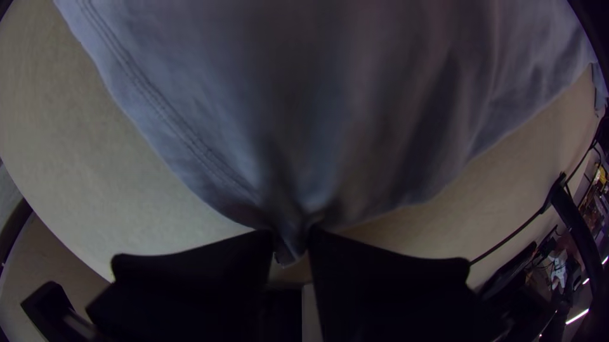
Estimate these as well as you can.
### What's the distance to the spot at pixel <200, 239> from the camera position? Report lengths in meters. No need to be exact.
around 0.12 m

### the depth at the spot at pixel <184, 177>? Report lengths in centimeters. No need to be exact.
around 9 cm

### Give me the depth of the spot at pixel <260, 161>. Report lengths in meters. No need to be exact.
around 0.09 m

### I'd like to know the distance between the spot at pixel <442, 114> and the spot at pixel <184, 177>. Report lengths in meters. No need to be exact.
around 0.12 m

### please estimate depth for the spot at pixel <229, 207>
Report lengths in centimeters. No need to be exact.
around 10 cm

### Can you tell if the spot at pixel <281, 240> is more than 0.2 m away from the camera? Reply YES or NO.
NO

